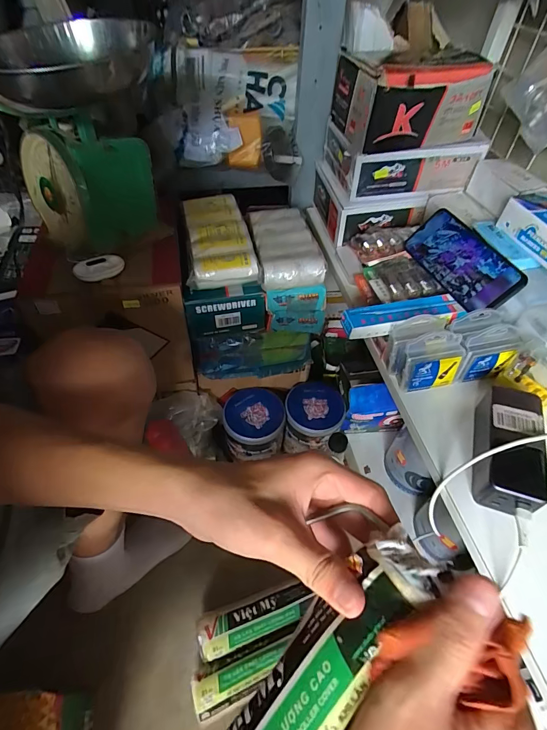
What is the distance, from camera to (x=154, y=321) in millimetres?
548

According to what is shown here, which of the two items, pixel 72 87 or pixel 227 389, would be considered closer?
pixel 72 87

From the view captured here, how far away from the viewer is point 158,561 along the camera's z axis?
648 millimetres

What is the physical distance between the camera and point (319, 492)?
239mm

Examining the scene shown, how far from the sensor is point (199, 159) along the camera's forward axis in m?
0.678

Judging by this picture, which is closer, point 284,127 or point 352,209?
point 352,209

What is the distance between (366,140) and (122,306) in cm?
41.8

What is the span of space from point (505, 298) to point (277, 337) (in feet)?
1.103

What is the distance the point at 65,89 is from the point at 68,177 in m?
0.099

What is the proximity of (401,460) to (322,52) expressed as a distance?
705 millimetres

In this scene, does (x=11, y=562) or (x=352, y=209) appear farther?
(x=352, y=209)

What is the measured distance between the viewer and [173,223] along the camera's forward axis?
602 mm

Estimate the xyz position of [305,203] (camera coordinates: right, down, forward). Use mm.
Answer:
(67, -337, 780)

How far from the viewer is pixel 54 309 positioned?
0.500 m

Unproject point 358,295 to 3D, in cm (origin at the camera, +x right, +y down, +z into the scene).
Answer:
(13.9, -11.3, 60.9)

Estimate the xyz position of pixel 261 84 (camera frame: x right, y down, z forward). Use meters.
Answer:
(-0.021, -0.492, 0.656)

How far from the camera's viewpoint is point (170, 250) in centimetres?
60.0

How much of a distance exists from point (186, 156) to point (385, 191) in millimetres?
358

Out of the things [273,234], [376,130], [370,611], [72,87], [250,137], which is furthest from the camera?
[250,137]

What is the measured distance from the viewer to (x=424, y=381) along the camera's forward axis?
1.552ft

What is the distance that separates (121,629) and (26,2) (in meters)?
0.942

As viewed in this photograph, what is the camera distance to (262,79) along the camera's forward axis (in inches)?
25.60

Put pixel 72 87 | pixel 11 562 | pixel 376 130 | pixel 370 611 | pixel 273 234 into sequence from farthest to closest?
pixel 273 234
pixel 376 130
pixel 72 87
pixel 11 562
pixel 370 611
